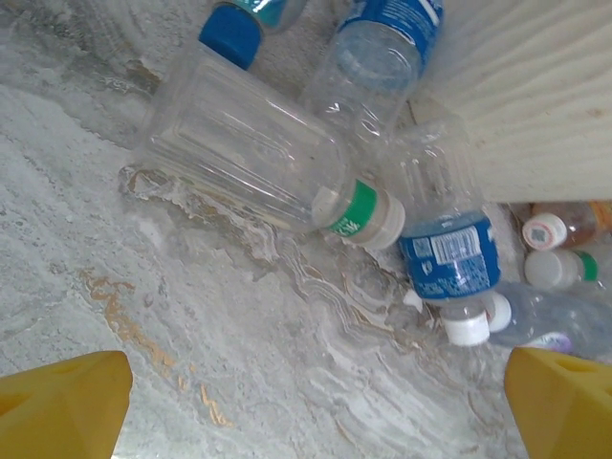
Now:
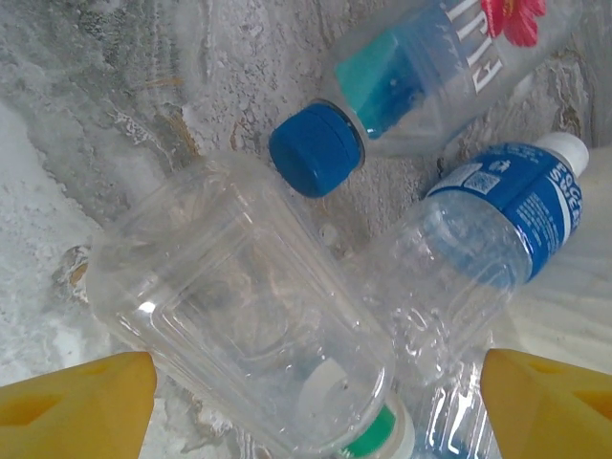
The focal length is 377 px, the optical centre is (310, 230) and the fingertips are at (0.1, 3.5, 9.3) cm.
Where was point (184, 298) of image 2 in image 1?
[181, 116]
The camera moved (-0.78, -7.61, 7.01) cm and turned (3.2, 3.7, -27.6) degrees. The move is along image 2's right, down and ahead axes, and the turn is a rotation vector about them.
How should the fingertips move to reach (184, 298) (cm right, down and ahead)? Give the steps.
Match in image 1: (181, 116)
Lens distortion: small
Corrected for the turn = (181, 116) rotated by (-3.2, -3.7, 27.6) degrees = (220, 84)
Disparity in y = 84 - 298 = -214 px
Pixels from centre = 84 - 230 = -146 px
Depth = (focal length * move down - pixels from centre * move ahead) / disparity = (377 * (-7.61) - (-146) * 7.01) / (-214) = (-2868.97 - (-1023.46)) / (-214) = -1845.51 / (-214) = 8.6 cm
Right of the camera = (x - centre x) * depth / focal length = (184 - 310) * 8.6 / 377 = -2.9 cm
Down from the camera = (y - centre y) * depth / focal length = (298 - 230) * 8.6 / 377 = 1.6 cm
From the fingertips = (right, down, depth) - fingertips = (-2.9, 1.6, 8.6) - (0.1, 3.5, 9.3) = (-3.0, -1.9, -0.7) cm
Between the fingers? no
